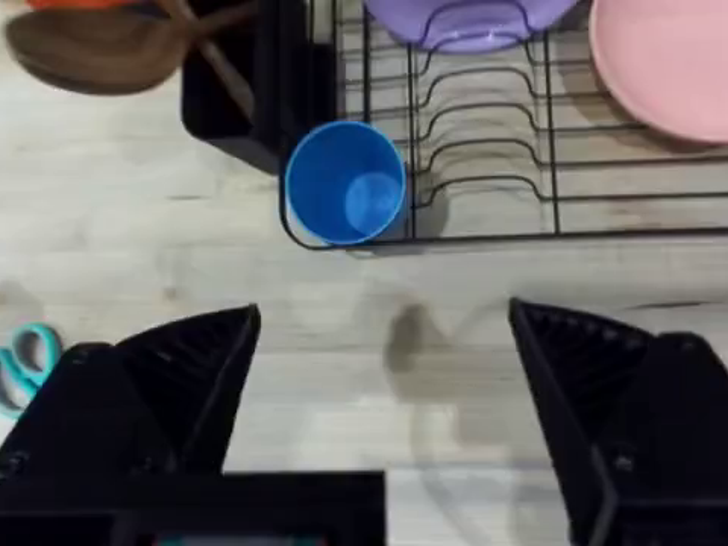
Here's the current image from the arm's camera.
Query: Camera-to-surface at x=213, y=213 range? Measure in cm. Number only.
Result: 48.9
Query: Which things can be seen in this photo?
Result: In view are a black wire dish rack, a blue cup, a pink plate, a purple dish, wooden utensils, a black holder, teal-handled scissors and black gripper jaws.
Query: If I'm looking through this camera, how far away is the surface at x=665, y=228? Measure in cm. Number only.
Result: 42.2
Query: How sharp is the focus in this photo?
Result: Soft and slightly blurry
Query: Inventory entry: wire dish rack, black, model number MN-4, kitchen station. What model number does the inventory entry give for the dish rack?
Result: MN-4
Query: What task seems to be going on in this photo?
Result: The gripper seems to be handling or putting away kitchenware at a dish rack.
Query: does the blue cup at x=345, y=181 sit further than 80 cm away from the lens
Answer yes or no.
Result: no
